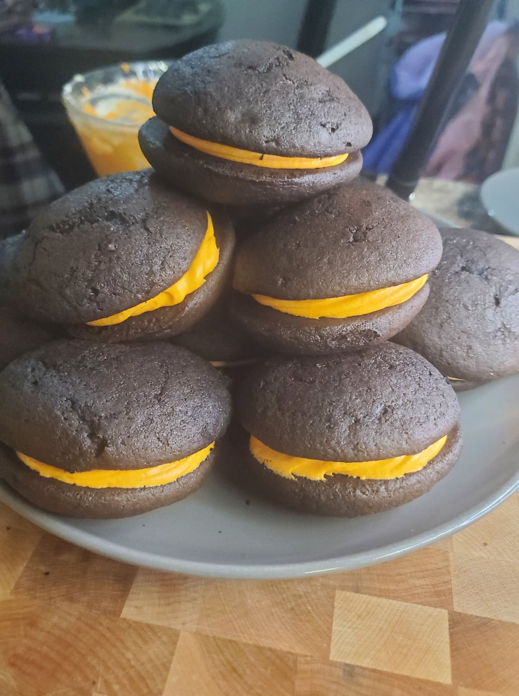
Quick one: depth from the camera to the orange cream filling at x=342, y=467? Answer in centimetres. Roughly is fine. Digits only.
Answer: 25
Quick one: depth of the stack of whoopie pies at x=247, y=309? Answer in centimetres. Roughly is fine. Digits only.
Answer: 28
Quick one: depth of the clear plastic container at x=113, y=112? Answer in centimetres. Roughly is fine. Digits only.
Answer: 44
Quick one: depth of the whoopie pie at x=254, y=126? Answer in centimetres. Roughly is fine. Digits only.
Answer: 25
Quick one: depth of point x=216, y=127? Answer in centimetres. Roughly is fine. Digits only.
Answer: 25
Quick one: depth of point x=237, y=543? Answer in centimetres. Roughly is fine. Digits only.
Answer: 24
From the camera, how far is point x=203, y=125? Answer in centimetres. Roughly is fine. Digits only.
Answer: 25
